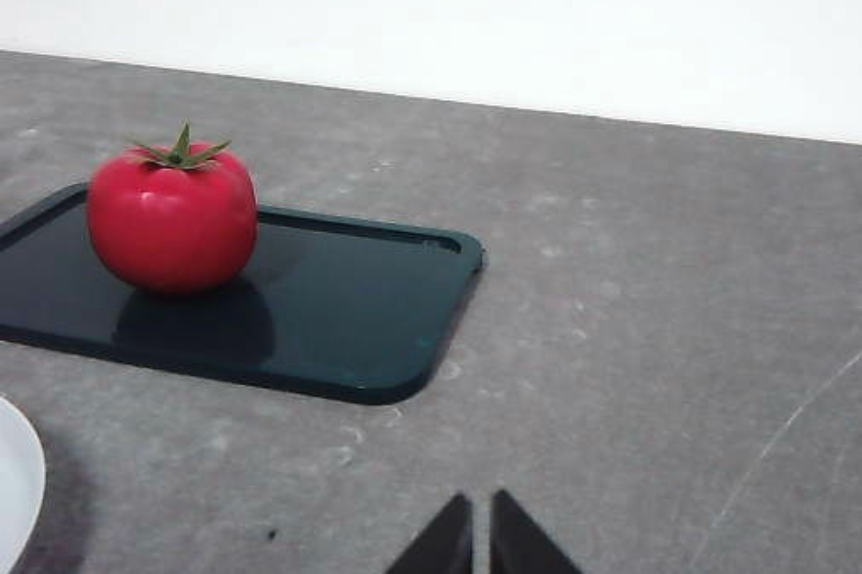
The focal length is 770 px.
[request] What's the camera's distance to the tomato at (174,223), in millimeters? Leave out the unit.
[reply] 353
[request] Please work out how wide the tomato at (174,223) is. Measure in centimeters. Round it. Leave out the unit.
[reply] 8
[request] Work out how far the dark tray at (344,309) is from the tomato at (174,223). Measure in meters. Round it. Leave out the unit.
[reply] 0.09
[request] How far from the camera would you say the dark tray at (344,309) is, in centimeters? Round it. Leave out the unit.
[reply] 39
